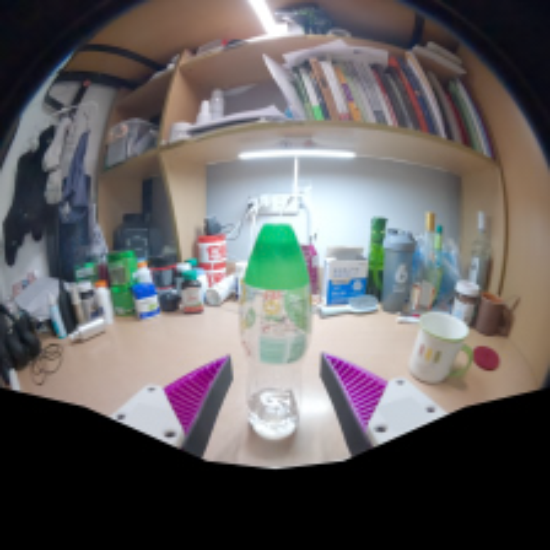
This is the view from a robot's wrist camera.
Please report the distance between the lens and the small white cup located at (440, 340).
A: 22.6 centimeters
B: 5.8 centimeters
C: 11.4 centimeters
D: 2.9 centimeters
A
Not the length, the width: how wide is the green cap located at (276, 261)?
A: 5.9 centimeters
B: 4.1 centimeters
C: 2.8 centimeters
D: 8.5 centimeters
B
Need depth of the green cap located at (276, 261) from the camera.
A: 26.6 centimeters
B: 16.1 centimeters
B
